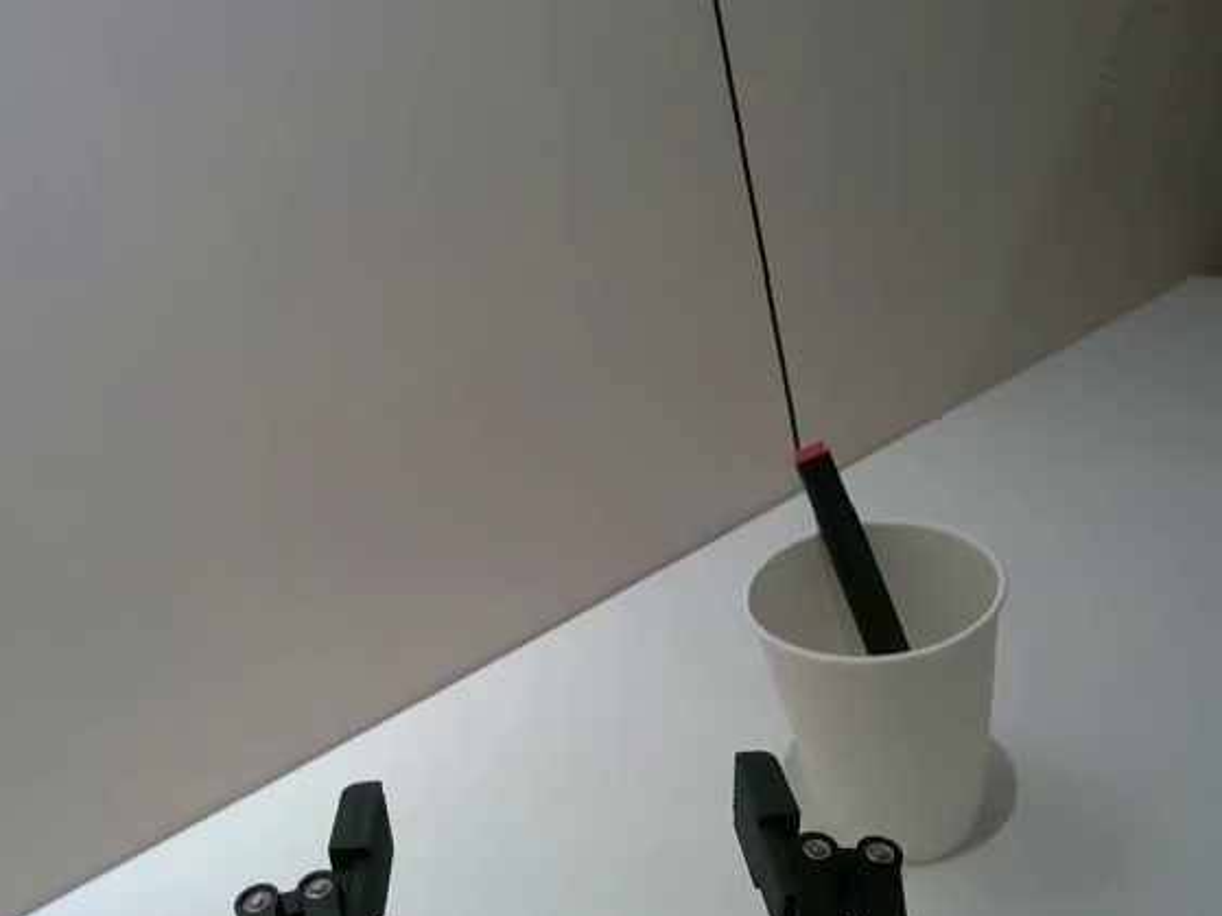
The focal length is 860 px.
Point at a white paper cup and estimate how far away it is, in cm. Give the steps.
Position in the image: (888, 726)
Edges: (775, 678), (990, 699)
Span in pixels = sqrt((990 - 775)^2 + (699 - 678)^2) = 216 px
Real span ≈ 7.3 cm
Distance from the camera = focal length * real span / span in pixels = 860 * 7.3 / 216 = 29.1 cm
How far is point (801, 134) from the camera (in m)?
0.525
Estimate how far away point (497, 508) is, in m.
0.509
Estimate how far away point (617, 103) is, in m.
0.469
